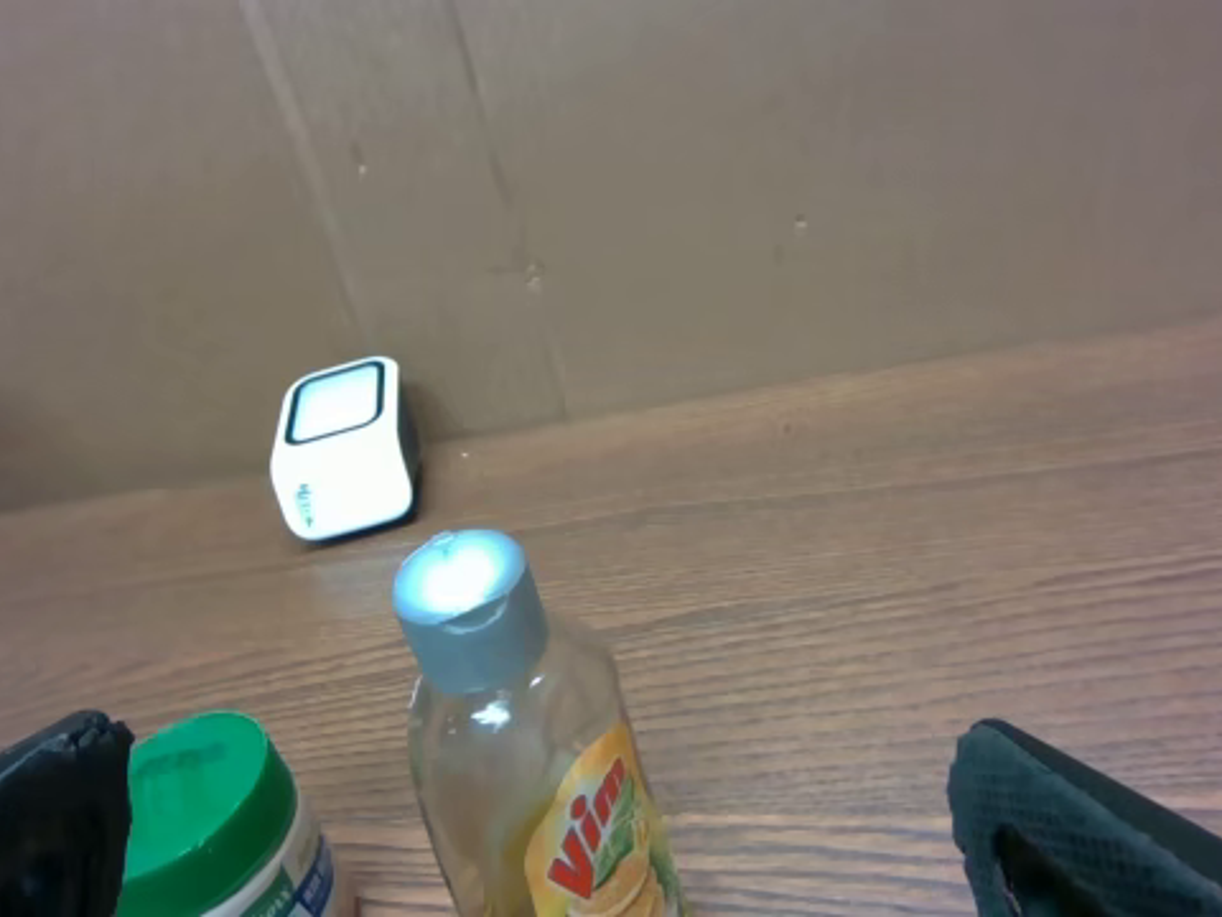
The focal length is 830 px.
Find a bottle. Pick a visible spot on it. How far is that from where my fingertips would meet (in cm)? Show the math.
Where the fingertips would meet: pixel (556, 758), depth ≈ 9.5 cm
Bottle: pixel (546, 826), depth ≈ 18.9 cm
Forward = object depth − fingertip depth = 18.9 − 9.5 = 9.4 cm
Right of the fingertips ≈ -0.3 cm
Down from the fingertips ≈ 5.0 cm
Distance = √(forward² + right² + down²) = √(9.4² + (-0.3)² + 5.0²) = 10.7 cm
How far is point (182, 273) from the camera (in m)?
0.665
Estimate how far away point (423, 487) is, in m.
0.610
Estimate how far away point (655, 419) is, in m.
0.614
